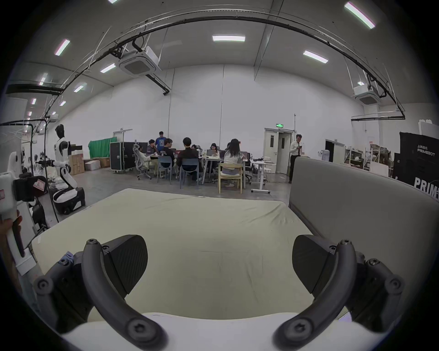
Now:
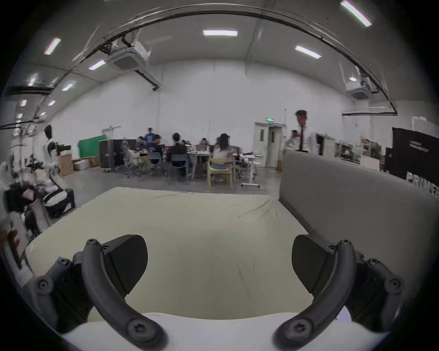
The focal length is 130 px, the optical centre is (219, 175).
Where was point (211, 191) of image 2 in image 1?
[221, 196]
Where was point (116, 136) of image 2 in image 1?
[127, 139]
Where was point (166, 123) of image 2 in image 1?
[176, 127]
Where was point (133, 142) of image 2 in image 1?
[144, 145]
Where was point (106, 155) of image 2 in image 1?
[118, 156]
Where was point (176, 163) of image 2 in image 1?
[186, 167]
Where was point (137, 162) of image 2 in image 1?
[148, 165]
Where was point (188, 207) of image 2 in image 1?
[198, 210]
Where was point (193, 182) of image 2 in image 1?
[203, 187]
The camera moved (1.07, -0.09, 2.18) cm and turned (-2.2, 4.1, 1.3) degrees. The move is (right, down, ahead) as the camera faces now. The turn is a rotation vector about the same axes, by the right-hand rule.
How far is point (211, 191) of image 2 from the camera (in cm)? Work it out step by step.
Match in image 1: (221, 196)
Lens distortion: small
With the camera's turn undone = (221, 196) rotated by (2.2, -4.1, -1.3) degrees = (212, 191)
Shift in x = 212 − 211 = 1 px, too small to triangulate
Depth by eye ≈ 279.2 cm
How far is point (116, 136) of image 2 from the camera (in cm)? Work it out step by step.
Match in image 1: (127, 139)
Lens distortion: too large to triangulate
Depth by eye ≈ 561.6 cm
